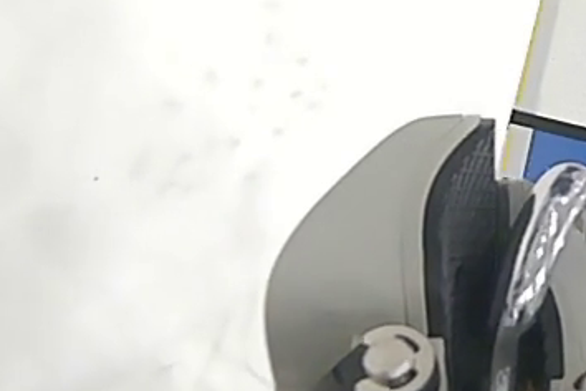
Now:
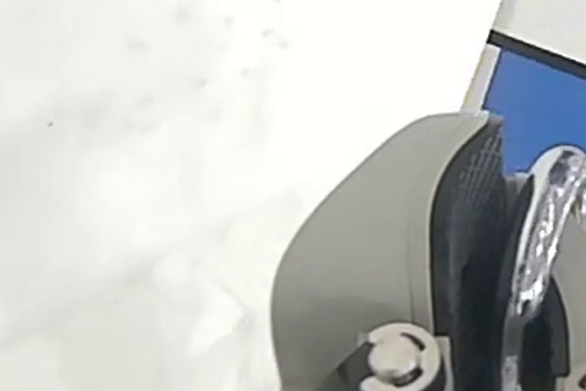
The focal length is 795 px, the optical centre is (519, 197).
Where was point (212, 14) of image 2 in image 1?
[239, 77]
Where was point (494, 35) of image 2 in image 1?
[520, 115]
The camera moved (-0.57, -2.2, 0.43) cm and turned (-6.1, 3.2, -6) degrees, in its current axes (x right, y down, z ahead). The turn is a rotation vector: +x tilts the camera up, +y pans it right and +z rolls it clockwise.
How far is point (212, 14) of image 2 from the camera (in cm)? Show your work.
Same point in image 1: (239, 77)
Lens distortion: small
With the camera's turn undone = (239, 77) rotated by (6.1, -3.2, 6) degrees = (200, -47)
Disparity in y = -47 - 14 = -61 px
Pixels from centre = -47 - 197 = -244 px
Depth = (focal length × move down - pixels from centre × move ahead) / disparity = (795 × (-2.2) - (-244) × 0.43) / (-61) = (-1749 - (-104.92)) / (-61) = -1644.08 / (-61) = 27.0 cm
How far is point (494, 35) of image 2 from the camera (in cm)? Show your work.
Same point in image 1: (520, 115)
Lens distortion: small
With the camera's turn undone = (520, 115) rotated by (6.1, -3.2, 6) degrees = (488, 26)
Disparity in y = 26 - 35 = -9 px, too small to triangulate
Depth by eye ≈ 332.1 cm
